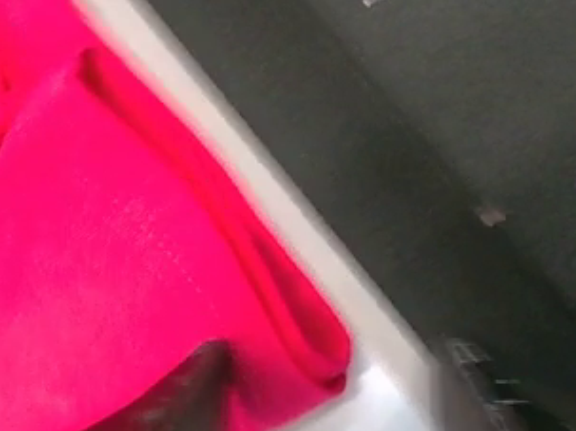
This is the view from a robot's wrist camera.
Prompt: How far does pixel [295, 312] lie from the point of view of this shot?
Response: Depth: 5.4 inches.

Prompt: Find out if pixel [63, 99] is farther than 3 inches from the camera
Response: Yes.

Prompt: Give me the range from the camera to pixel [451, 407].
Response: Depth: 4.8 inches.

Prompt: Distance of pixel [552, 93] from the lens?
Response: Depth: 4.5 inches.

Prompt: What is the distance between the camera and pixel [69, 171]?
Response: Maybe 5.9 inches.

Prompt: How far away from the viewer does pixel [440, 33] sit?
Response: Around 4.7 inches.

